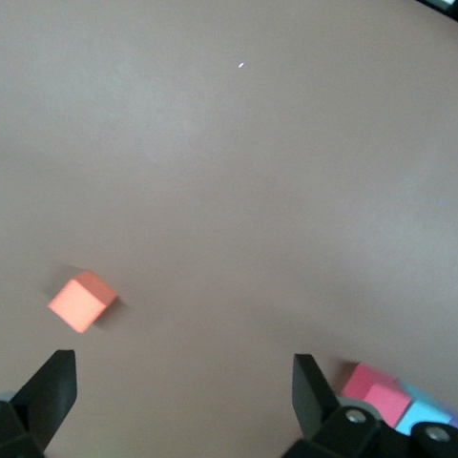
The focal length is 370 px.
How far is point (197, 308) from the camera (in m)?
0.596
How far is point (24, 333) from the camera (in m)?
0.625
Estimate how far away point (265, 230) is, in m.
0.570
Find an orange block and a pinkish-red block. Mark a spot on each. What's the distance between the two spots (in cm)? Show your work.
Orange block: pixel (85, 296), depth ≈ 54.4 cm
Pinkish-red block: pixel (369, 385), depth ≈ 53.6 cm
Difference across the image ≈ 43.7 cm
Depth difference = 54.4 - 53.6 = 0.8 cm
Straight-line distance = √(difference across the image² + depth difference²) = √(43.7² + 0.8²) = 43.7 cm
